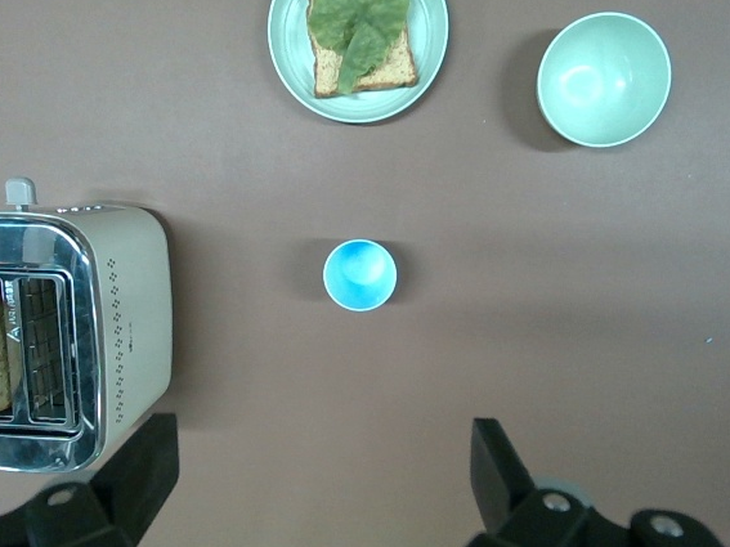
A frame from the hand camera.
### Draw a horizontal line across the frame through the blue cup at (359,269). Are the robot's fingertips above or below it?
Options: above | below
below

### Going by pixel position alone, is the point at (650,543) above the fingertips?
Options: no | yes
no

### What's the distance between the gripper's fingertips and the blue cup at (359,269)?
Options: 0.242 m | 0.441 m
0.441 m

